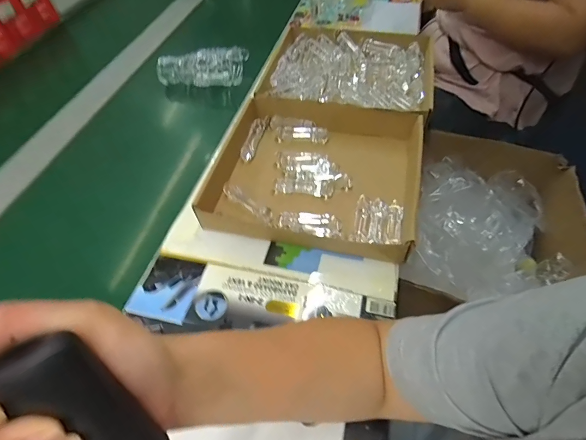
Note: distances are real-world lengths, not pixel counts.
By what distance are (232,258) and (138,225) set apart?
43.9cm

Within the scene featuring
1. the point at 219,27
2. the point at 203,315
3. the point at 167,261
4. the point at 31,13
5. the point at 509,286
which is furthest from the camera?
the point at 219,27

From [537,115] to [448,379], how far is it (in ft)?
3.223

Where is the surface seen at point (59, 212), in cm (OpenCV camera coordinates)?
(-46.6, -1.5, 69.9)

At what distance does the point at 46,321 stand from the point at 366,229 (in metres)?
0.402

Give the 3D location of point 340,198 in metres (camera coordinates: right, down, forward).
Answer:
(0.076, -0.034, 0.560)

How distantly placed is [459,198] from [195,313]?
1.831ft

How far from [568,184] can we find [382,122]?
1.286 ft

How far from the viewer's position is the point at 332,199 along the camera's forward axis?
557 millimetres

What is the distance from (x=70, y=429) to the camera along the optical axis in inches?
6.08

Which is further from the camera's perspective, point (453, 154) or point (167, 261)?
point (453, 154)

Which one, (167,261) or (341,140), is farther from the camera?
(341,140)

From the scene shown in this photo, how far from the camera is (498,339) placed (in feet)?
0.769

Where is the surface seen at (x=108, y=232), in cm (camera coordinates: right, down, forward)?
(-40.8, 2.7, 77.7)

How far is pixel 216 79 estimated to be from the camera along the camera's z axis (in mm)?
738

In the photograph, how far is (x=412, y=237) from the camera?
444mm

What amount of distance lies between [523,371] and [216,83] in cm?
71.9

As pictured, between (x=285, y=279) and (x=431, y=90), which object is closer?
(x=285, y=279)

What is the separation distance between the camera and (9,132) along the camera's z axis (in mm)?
936

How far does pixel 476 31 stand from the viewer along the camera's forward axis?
79.8 centimetres

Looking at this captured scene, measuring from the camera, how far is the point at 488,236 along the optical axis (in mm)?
676

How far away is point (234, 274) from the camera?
482 mm

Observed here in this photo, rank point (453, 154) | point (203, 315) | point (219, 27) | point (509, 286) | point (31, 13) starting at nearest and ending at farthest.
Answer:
point (203, 315) → point (509, 286) → point (453, 154) → point (31, 13) → point (219, 27)
